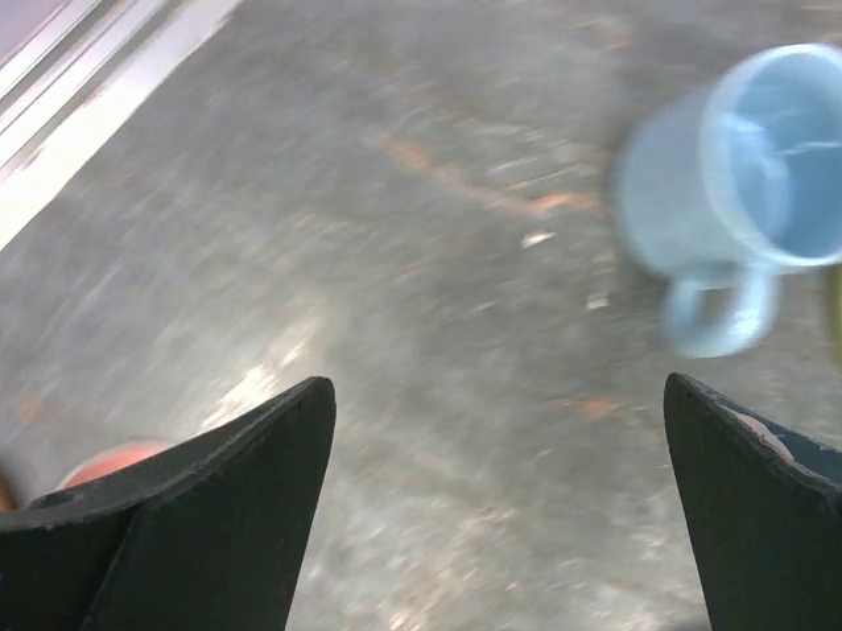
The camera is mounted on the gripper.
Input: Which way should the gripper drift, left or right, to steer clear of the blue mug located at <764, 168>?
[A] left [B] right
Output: [A]
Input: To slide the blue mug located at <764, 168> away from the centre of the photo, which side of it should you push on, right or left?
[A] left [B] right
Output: [A]
